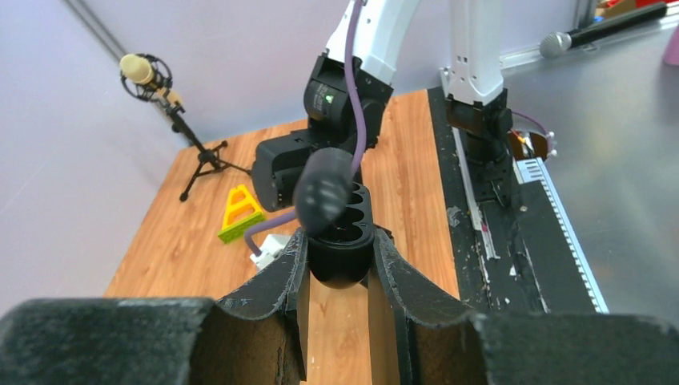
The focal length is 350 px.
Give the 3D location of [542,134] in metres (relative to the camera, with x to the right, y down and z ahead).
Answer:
(0.349, -0.109, 0.610)

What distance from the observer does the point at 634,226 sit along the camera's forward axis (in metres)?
0.46

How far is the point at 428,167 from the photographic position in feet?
2.13

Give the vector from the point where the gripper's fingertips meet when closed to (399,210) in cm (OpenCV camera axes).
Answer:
(9.5, 0.8, 45.9)

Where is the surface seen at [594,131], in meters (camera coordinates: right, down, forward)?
(0.419, -0.107, 0.576)

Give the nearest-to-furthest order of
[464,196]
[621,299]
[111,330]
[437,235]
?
[111,330] → [621,299] → [437,235] → [464,196]

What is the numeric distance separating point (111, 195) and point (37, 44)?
1.054 feet

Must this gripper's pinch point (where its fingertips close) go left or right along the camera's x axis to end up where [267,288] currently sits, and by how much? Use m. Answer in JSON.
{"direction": "left", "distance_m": 0.018}

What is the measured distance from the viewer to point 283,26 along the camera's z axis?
0.77 metres

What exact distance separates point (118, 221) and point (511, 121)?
826 millimetres

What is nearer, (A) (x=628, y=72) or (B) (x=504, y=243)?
(B) (x=504, y=243)

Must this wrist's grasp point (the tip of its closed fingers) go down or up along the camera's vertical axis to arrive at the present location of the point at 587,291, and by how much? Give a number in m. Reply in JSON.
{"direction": "down", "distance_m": 0.102}

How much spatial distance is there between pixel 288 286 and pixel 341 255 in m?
0.03

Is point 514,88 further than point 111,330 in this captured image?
Yes

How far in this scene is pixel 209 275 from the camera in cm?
65.4

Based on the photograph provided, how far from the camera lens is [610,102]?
1.983 ft

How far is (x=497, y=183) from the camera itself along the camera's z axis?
564 millimetres

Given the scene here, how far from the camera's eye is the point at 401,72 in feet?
2.78

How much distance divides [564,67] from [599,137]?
210mm

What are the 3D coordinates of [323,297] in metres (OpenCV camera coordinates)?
(-0.035, 0.161, 0.546)

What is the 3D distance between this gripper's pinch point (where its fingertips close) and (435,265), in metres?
0.40

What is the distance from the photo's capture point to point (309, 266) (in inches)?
4.76

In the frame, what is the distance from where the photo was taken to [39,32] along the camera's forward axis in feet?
2.23

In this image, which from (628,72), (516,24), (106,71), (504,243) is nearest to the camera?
(504,243)

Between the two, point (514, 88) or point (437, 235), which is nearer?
point (437, 235)

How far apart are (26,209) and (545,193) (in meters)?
0.88

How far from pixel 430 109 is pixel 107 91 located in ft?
2.46
